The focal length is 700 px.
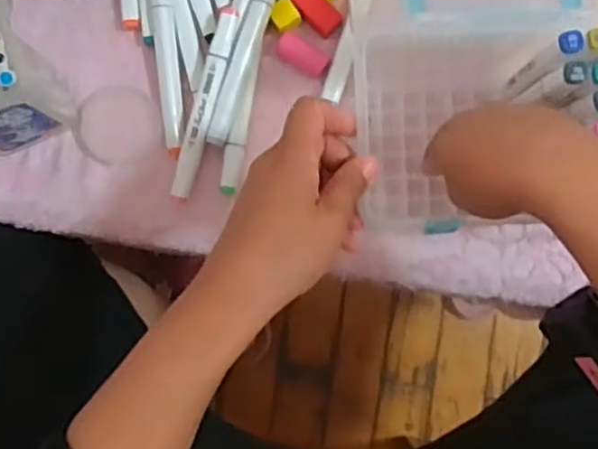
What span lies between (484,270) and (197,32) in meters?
0.292

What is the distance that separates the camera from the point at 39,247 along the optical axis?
58.4 centimetres

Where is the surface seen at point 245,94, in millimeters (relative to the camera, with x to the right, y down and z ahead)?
(-42, -102, 538)

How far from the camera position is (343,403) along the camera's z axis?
102.7 cm

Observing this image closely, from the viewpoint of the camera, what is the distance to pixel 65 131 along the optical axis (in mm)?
553

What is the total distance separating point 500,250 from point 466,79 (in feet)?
0.441

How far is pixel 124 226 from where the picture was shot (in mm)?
560

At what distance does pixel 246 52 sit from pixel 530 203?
27.0 centimetres

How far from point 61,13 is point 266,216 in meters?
0.319

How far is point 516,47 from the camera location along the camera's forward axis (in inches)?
20.44

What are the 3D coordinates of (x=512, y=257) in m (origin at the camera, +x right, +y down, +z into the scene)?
(0.164, 0.024, 0.549)

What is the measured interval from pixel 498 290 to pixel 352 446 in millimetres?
540

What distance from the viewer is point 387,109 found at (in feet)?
1.784

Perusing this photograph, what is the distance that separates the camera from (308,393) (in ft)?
3.356

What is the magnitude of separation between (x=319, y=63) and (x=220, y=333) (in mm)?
267

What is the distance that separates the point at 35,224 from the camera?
1.848ft

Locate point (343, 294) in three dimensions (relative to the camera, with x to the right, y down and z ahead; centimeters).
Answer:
(6.4, 9.9, 103.3)

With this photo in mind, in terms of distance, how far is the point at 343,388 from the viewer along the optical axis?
3.374ft
